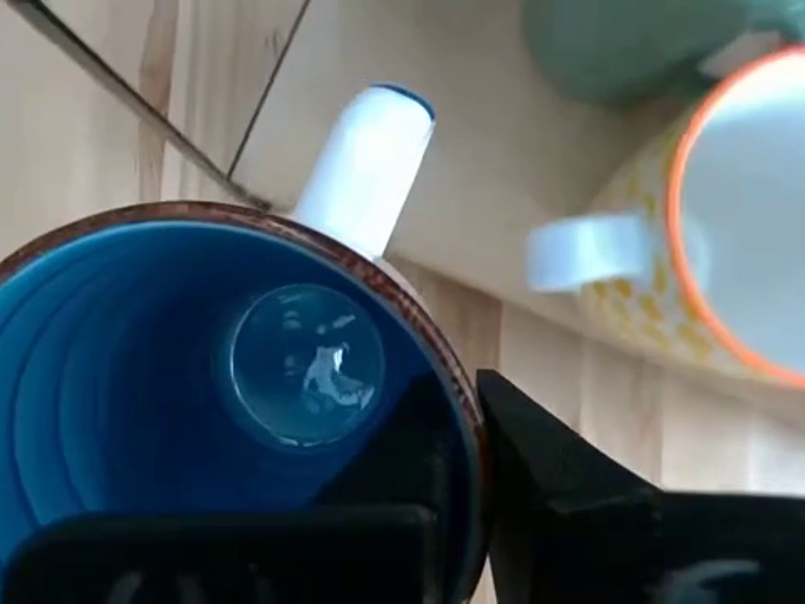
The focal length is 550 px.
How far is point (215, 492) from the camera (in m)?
0.125
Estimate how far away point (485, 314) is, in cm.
27.8
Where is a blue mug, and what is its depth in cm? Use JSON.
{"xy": [170, 368], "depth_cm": 12.7}
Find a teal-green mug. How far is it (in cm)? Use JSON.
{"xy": [618, 49], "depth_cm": 18.7}
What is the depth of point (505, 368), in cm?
27.7
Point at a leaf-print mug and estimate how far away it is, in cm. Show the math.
Position in the image: (681, 277)
Edge pixels: (729, 78), (729, 374)
Apparent size = 374 - 78 = 296 px
Actual size: about 7.5 cm
Distance = focal length * actual size / apparent size = 550 * 7.5 / 296 = 13.9 cm
